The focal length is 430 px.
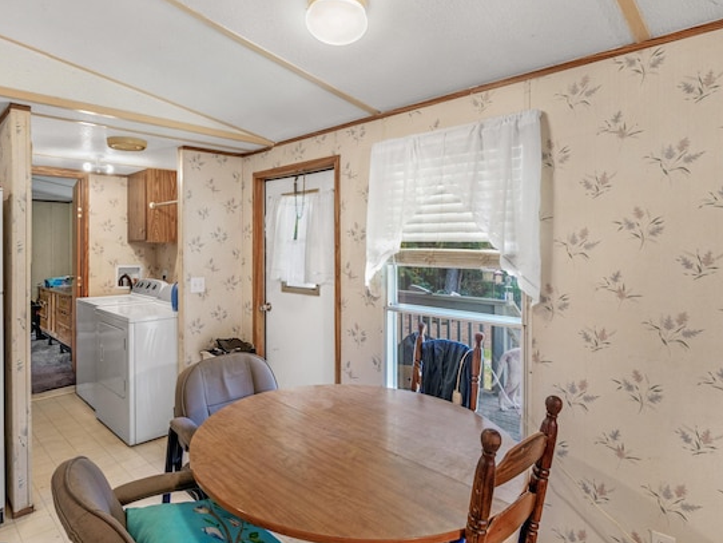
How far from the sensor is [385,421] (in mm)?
1700

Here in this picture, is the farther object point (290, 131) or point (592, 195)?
point (290, 131)

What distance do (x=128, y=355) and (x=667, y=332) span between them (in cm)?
312

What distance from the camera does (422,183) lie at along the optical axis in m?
2.27

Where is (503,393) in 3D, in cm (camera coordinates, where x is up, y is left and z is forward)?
(-62, -71, 224)

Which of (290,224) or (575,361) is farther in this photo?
(290,224)

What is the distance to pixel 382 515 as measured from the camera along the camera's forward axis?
110 cm

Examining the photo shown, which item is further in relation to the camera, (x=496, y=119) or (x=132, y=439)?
(x=132, y=439)

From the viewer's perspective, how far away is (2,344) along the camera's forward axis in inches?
83.9

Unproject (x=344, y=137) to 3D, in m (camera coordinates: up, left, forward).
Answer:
(0.86, 0.12, 2.70)

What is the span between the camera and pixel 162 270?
181 inches

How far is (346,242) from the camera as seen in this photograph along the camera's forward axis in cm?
270

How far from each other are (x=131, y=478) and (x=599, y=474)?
2.58m

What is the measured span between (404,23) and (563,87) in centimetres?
76

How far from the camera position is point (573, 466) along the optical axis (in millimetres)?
1871

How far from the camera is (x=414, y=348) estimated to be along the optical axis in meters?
2.30

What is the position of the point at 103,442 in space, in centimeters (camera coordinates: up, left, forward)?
(-125, 191, 311)

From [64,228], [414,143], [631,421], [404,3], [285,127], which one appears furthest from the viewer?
[64,228]

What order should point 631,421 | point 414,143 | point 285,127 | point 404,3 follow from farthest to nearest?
1. point 285,127
2. point 414,143
3. point 631,421
4. point 404,3

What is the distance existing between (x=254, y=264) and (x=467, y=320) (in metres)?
1.84

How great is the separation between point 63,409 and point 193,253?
197 centimetres

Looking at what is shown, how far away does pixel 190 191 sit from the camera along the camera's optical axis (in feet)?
10.4

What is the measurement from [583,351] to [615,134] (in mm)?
880
